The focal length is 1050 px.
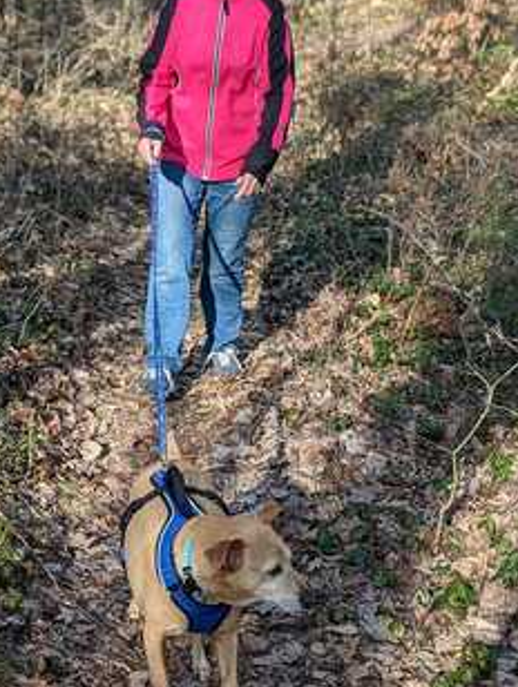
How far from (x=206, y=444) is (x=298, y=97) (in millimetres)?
9422

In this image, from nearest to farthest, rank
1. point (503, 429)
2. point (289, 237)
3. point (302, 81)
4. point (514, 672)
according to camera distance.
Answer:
point (514, 672) → point (503, 429) → point (289, 237) → point (302, 81)

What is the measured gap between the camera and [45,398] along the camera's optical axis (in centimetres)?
737

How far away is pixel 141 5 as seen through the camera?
22.6 meters

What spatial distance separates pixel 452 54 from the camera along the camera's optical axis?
638 inches

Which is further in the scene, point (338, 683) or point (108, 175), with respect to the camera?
point (108, 175)

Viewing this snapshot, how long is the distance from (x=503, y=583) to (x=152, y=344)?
2898 millimetres

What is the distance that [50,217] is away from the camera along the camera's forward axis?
1036cm

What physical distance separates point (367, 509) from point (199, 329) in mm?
3093

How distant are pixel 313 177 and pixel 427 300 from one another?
169 inches

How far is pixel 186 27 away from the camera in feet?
21.4

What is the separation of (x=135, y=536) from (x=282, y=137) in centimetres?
303

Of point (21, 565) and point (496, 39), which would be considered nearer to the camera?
point (21, 565)

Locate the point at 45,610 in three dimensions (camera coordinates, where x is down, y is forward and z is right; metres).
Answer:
(1.42, 5.44, -1.13)

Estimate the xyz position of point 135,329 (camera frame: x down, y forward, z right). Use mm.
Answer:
(-120, 8750, -1042)

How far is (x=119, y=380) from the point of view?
7.97 m

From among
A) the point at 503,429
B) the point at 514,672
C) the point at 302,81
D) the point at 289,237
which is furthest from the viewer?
the point at 302,81

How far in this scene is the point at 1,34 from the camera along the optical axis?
15.5 meters

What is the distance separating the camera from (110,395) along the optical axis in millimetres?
7744

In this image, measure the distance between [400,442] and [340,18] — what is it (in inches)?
626

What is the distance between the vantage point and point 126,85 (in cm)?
1547

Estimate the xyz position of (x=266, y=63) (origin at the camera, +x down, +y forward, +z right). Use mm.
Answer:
(-1776, 6761, 45)

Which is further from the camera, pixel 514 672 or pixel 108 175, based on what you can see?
pixel 108 175
